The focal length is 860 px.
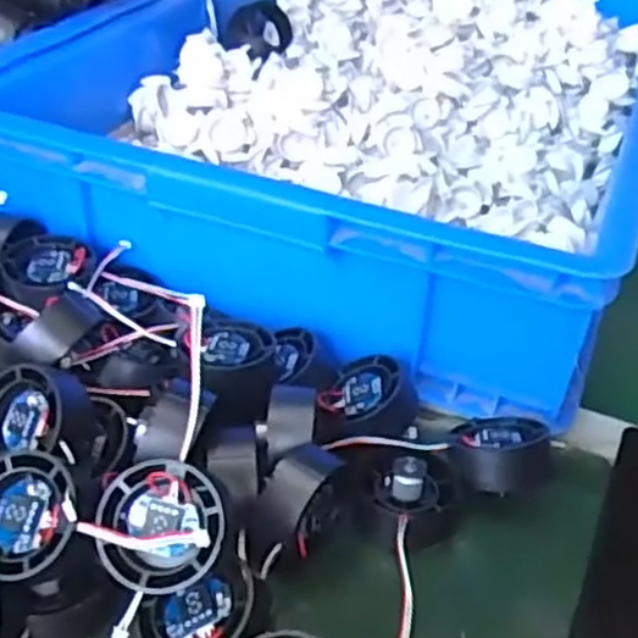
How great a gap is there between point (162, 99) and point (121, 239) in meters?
0.18

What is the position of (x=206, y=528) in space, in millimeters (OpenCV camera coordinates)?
(-46, 86, 350)

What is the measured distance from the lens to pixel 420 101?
0.72 metres

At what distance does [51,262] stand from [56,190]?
52 mm

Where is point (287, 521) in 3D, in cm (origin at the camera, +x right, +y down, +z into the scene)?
(-1.4, 9.3, 39.1)

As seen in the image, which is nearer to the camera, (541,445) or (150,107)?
(541,445)

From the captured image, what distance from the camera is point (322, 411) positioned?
0.47m

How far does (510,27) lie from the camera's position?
2.511 feet

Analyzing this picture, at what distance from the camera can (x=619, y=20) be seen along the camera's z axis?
82.6 cm

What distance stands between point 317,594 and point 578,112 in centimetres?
52.1

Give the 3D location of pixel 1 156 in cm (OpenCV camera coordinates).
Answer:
(-19.3, -9.9, 53.8)

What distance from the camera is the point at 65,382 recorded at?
16.23 inches

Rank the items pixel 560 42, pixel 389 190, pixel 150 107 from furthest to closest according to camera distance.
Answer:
pixel 560 42
pixel 150 107
pixel 389 190

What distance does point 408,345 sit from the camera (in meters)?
0.50

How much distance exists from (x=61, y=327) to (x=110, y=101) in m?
0.28

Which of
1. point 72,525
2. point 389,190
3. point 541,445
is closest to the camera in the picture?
point 72,525

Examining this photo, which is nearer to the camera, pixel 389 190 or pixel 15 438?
pixel 15 438

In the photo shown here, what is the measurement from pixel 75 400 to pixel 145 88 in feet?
1.17

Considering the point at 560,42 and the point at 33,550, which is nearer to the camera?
the point at 33,550

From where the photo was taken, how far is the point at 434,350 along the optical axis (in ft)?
1.62

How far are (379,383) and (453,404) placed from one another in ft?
0.18

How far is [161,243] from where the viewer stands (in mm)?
548

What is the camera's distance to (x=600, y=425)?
49.9 cm
